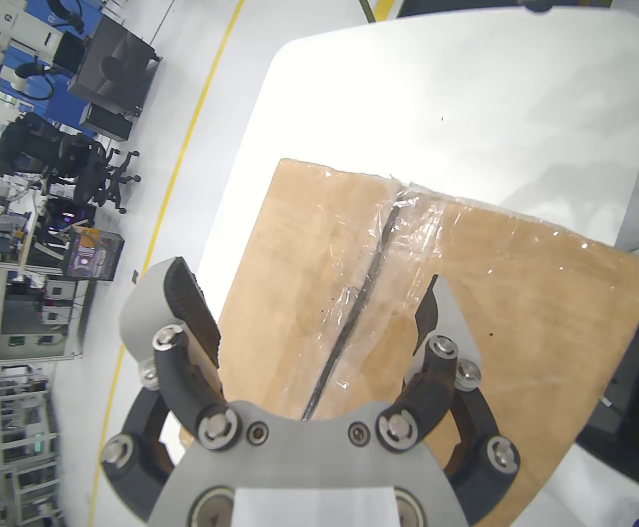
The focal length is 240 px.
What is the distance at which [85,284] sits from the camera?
2501 millimetres

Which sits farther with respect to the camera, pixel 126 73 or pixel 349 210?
pixel 126 73

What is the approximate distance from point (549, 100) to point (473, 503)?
1.235ft

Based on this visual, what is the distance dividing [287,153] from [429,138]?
241mm

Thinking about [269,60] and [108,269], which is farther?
[108,269]

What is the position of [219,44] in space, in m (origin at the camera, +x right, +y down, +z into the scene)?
(-0.784, -1.901, 1.930)

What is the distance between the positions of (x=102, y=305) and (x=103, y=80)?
2.44 metres

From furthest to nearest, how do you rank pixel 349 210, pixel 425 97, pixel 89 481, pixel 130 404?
pixel 89 481
pixel 130 404
pixel 425 97
pixel 349 210

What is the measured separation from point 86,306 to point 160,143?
6.978 ft

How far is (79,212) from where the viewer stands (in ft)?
9.83

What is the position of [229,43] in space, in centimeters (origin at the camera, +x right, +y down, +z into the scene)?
(-66.4, -181.6, 183.9)

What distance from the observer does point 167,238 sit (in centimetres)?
188.5

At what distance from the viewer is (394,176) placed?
12.77 inches

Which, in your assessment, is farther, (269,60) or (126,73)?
(126,73)

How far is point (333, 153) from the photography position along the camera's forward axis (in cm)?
38.4

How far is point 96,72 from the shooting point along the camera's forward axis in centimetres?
227.6

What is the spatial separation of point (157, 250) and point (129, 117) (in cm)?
216.6

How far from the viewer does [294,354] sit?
0.17 m

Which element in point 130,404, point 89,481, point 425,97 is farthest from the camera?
point 89,481

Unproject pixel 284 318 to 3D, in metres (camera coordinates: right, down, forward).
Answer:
(-0.020, 0.041, 0.184)

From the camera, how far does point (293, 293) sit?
0.18m

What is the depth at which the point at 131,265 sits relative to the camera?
7.167 ft

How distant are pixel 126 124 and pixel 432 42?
146.73 inches
